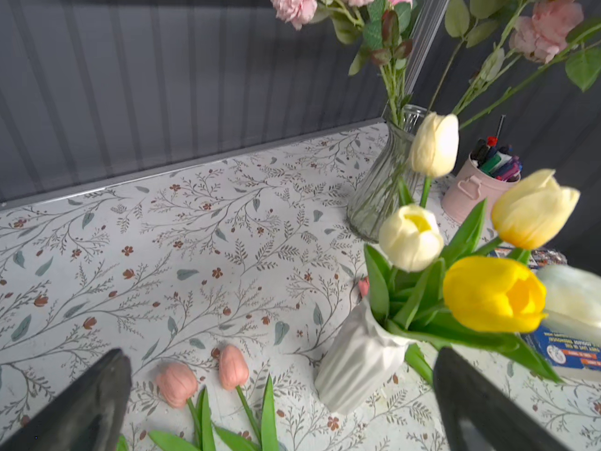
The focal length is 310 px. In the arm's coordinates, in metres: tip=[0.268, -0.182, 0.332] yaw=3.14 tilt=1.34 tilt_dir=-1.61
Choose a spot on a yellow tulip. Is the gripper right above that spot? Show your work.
Yellow tulip: at (493, 292)
Where the gripper would land: below the picture
Offset right in the picture ≈ 0.098 m
Offset up in the picture ≈ 0.037 m
Picture right, in the arm's axes = (cos(yaw), sin(yaw)) = (cos(3.14), sin(3.14)) = (-1.000, 0.002)
Picture up, in the arm's axes = (-sin(yaw), cos(yaw)) = (-0.002, -1.000)
Move = offset right × picture right + offset up × picture up = 0.098 × (-1.000, 0.002) + 0.037 × (-0.002, -1.000) = (-0.098, -0.037) m
Goal = tip + move = (0.268, -0.182) + (-0.098, -0.037) = (0.170, -0.219) m
Distance to move = √((-0.098)² + (-0.037)²) = 0.105 m
Lined up (within 0.02 m)? 0.105 ≥ 0.02, so no
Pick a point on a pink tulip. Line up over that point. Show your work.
Pink tulip: at (178, 382)
Where the gripper would land: below the picture
Offset right in the picture ≈ -0.073 m
Offset up in the picture ≈ 0.091 m
Picture right, in the arm's axes = (cos(yaw), sin(yaw)) = (cos(3.14), sin(3.14)) = (-1.000, 0.002)
Picture up, in the arm's axes = (-sin(yaw), cos(yaw)) = (-0.002, -1.000)
Move = offset right × picture right + offset up × picture up = -0.073 × (-1.000, 0.002) + 0.091 × (-0.002, -1.000) = (0.073, -0.091) m
Goal = tip + move = (0.268, -0.182) + (0.073, -0.091) = (0.341, -0.273) m
Distance to move = √(0.073² + (-0.091)²) = 0.117 m
Lined up before moving (within 0.02 m)? 0.117 ≥ 0.02, so no
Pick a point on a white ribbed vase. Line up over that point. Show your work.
White ribbed vase: at (366, 353)
Where the gripper would land: below the picture
Offset right in the picture ≈ 0.101 m
Offset up in the picture ≈ 0.081 m
Picture right, in the arm's axes = (cos(yaw), sin(yaw)) = (cos(3.14), sin(3.14)) = (-1.000, 0.002)
Picture up, in the arm's axes = (-sin(yaw), cos(yaw)) = (-0.002, -1.000)
Move = offset right × picture right + offset up × picture up = 0.101 × (-1.000, 0.002) + 0.081 × (-0.002, -1.000) = (-0.101, -0.081) m
Goal = tip + move = (0.268, -0.182) + (-0.101, -0.081) = (0.167, -0.263) m
Distance to move = √((-0.101)² + (-0.081)²) = 0.129 m
Lined up before moving (within 0.02 m)? 0.129 ≥ 0.02, so no
